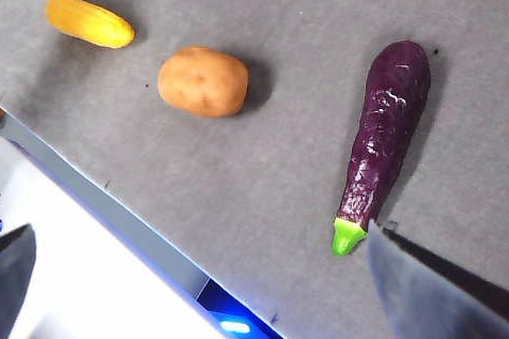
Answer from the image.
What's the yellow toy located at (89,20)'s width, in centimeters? 4.2
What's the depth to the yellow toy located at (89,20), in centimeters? 52.8
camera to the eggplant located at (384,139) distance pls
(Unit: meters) 0.350
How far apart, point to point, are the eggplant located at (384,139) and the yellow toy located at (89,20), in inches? 13.4
